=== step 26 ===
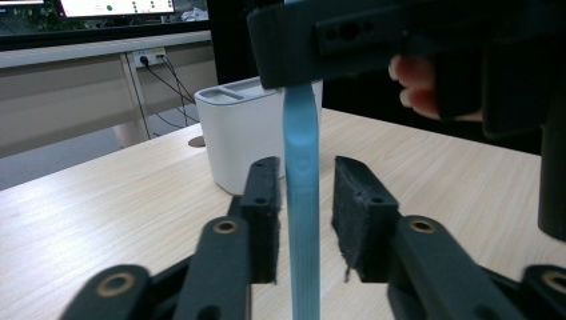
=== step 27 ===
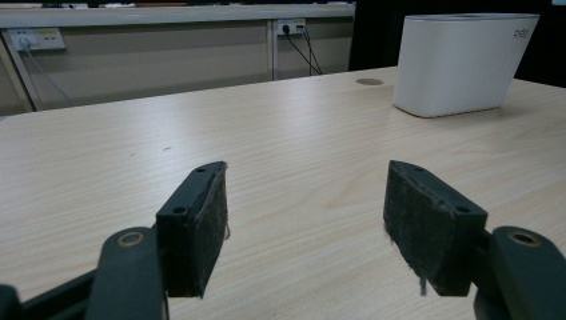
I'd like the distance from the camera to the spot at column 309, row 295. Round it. 6 inches
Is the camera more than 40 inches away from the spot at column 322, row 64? yes
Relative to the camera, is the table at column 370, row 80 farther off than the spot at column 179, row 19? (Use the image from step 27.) no
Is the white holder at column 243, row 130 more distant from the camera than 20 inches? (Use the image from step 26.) no
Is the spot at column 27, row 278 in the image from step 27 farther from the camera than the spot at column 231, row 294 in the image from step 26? yes
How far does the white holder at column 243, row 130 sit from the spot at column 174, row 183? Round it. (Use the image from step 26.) 5 inches
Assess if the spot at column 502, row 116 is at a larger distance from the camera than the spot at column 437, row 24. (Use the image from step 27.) yes
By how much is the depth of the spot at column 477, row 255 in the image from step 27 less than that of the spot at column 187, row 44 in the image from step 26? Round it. 62 inches
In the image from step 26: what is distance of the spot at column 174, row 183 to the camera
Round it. 15 inches
